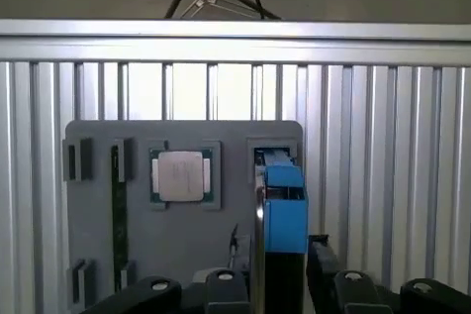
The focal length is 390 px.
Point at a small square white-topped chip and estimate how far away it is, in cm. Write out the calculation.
Location: (180, 167)
Edge pixels: (180, 152), (180, 201)
Span in the image = 201 − 152 = 49 px
Physical span ≈ 4.1 cm
Distance = focal length × physical span / span in the image = 390 × 4.1 / 49 = 32.6 cm
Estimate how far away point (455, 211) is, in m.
0.350
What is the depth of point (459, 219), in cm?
35.0
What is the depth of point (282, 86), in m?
0.347
